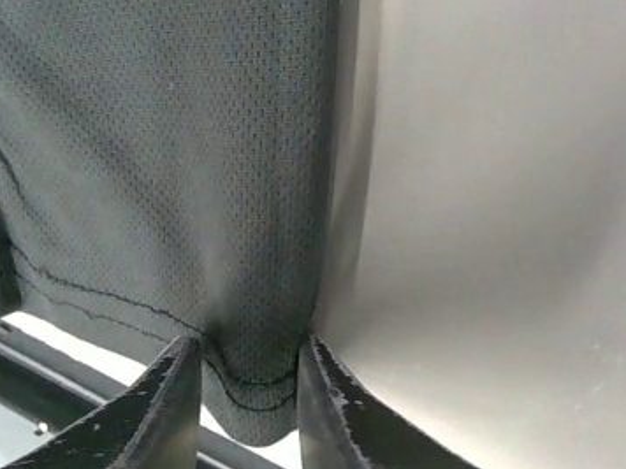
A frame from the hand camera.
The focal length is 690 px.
does the point at (160, 278) sit closer to the lens than the point at (7, 394) does
Reply YES or NO.
Answer:
YES.
Where along the depth axis is the point at (364, 183), counting from the camera? Round it.
Answer:
13 cm.
Does the point at (385, 320) fall at a range of less than 30 cm from the camera? Reply YES or NO.
Answer:
YES.
Which has the lower depth value, the point at (276, 58) or the point at (215, 303)?
Answer:
The point at (276, 58).
Need depth of the point at (435, 299) from the camera. Round it.
Answer:
13 cm.
If I drew a straight line from the point at (160, 278) to the point at (364, 183), how long would it be? Round it.
Answer:
5 cm.
